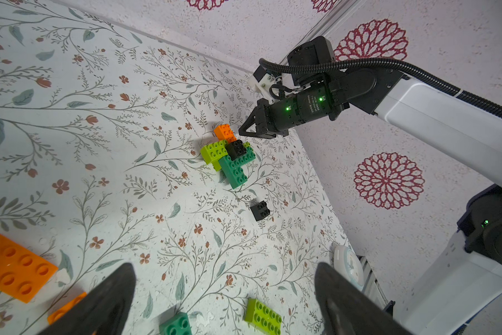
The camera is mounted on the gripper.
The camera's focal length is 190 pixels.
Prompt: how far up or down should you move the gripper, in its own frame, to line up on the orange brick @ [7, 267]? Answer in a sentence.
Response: The up/down move of the end effector in its own frame that lines it up with the orange brick @ [7, 267] is 69 mm down.

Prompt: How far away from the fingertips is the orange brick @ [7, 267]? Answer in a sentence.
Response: The distance separating the orange brick @ [7, 267] from the fingertips is 223 mm.

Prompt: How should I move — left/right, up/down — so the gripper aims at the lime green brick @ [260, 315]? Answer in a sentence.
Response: In the wrist camera view, aligning the jaws with the lime green brick @ [260, 315] takes a move of 54 mm to the right and 255 mm down.

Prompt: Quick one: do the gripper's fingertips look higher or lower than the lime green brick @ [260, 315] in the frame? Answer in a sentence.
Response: The gripper's fingertips are higher in the frame.

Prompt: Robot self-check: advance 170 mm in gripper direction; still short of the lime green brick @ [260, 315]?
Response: No.

